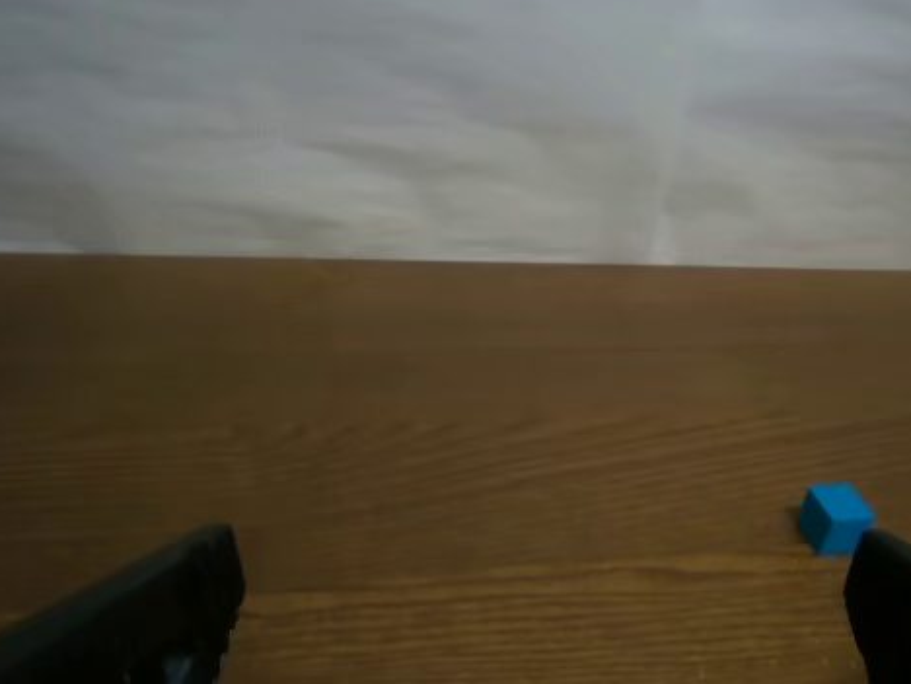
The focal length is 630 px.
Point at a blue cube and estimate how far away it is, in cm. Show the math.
Location: (838, 517)
Edges: (837, 484), (837, 554)
Size in the image = 554 − 484 = 70 px
Physical size ≈ 3.7 cm
Depth = focal length × physical size / size in the image = 630 × 3.7 / 70 = 33.3 cm
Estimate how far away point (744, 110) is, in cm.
61.2
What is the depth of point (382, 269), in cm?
60.8
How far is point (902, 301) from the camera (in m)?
0.66
